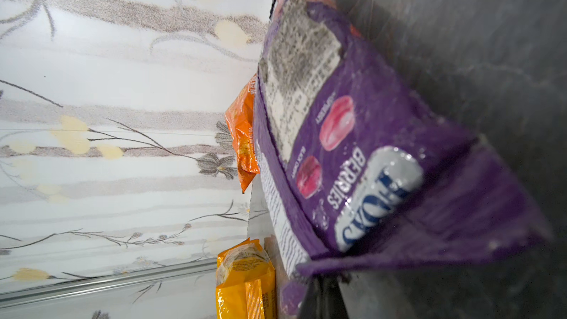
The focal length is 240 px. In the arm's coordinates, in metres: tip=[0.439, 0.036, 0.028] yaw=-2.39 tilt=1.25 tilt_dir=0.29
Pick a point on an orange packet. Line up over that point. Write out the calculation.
Orange packet: pixel (240, 110)
Spot straight below the gripper: (368, 279)
Error right in the image: about -0.249 m
Error up in the image: about 0.095 m
Image right, in the arm's axes = (cos(yaw), sin(yaw)) = (cos(-2.39), sin(-2.39)) = (-0.731, -0.683)
Image up, in the arm's axes = (-sin(yaw), cos(yaw)) = (0.683, -0.731)
Move = error right * image right + error up * image up = -0.249 * (-0.731, -0.683) + 0.095 * (0.683, -0.731) = (0.247, 0.101) m
New position = tip + move = (0.439, 0.036) + (0.247, 0.101) = (0.686, 0.137) m
Length of the move = sqrt(0.247^2 + 0.101^2) = 0.267 m
Lined up before the move (within 0.02 m)? 0.267 >= 0.02, so no
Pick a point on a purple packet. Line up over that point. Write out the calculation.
Purple packet: pixel (361, 156)
Spot straight below the gripper: (368, 279)
Error right in the image: about 0.032 m (as if seen from straight overhead; perspective puts the point's pixel left of the landing spot)
Error up in the image: about 0.051 m
Image right, in the arm's axes = (cos(yaw), sin(yaw)) = (cos(-2.39), sin(-2.39)) = (-0.731, -0.683)
Image up, in the arm's axes = (-sin(yaw), cos(yaw)) = (0.683, -0.731)
Move = error right * image right + error up * image up = 0.032 * (-0.731, -0.683) + 0.051 * (0.683, -0.731) = (0.011, -0.059) m
New position = tip + move = (0.439, 0.036) + (0.011, -0.059) = (0.450, -0.023) m
Length of the move = sqrt(0.011^2 + (-0.059)^2) = 0.060 m
Lined up before the move (within 0.02 m)? 0.060 >= 0.02, so no
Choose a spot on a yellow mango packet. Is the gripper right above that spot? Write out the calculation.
Yellow mango packet: pixel (245, 273)
Spot straight below the gripper: (368, 279)
Error right in the image: about -0.212 m
Error up in the image: about -0.092 m (as if seen from straight overhead; perspective puts the point's pixel above the landing spot)
Image right, in the arm's axes = (cos(yaw), sin(yaw)) = (cos(-2.39), sin(-2.39)) = (-0.731, -0.683)
Image up, in the arm's axes = (-sin(yaw), cos(yaw)) = (0.683, -0.731)
Move = error right * image right + error up * image up = -0.212 * (-0.731, -0.683) + (-0.092) * (0.683, -0.731) = (0.092, 0.212) m
New position = tip + move = (0.439, 0.036) + (0.092, 0.212) = (0.531, 0.248) m
Length of the move = sqrt(0.092^2 + 0.212^2) = 0.231 m
Lined up (within 0.02 m)? 0.231 >= 0.02, so no
